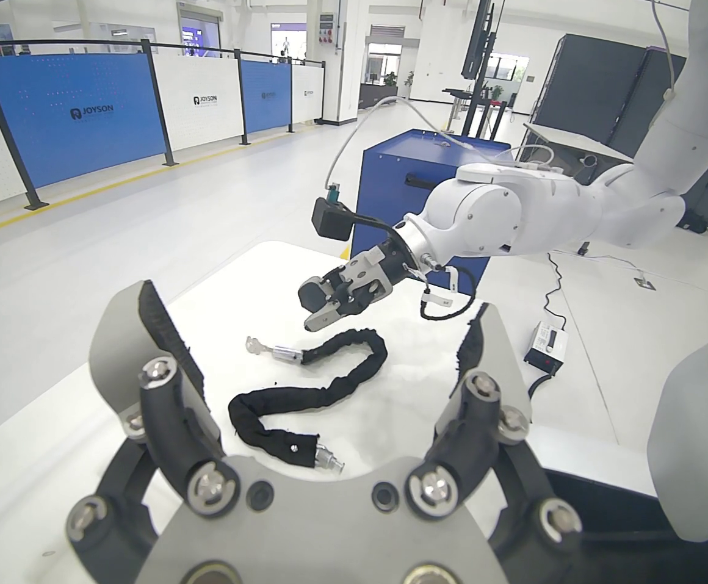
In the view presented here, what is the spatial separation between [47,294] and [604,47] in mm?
4516

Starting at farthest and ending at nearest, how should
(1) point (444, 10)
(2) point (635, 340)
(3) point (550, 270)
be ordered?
(1) point (444, 10) → (3) point (550, 270) → (2) point (635, 340)

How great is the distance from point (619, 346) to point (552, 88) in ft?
8.877

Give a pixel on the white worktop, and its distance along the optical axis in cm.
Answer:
(27,482), 23.1 cm

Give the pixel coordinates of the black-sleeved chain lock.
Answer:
(350, 379)

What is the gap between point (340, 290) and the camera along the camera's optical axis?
1.189 ft

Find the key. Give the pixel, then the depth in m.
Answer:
[253, 345], 0.469 m

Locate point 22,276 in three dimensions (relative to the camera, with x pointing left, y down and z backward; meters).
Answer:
(1.755, -0.084, -1.302)

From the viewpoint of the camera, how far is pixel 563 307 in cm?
171.0

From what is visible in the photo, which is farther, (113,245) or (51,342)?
(113,245)

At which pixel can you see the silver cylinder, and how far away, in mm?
(285, 354), 454 mm

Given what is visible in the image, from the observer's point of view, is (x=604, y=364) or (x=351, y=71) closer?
(x=604, y=364)

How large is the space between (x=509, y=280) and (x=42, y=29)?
5334 mm

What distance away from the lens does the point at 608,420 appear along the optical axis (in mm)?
1145

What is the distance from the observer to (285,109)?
4.309 meters

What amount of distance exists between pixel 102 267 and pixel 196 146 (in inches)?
106.04

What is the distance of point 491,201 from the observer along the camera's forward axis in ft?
1.064

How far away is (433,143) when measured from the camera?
105.4 centimetres

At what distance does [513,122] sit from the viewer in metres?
5.009

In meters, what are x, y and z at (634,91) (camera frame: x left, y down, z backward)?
(-2.519, -1.790, -2.536)

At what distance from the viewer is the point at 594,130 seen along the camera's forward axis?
9.297 ft
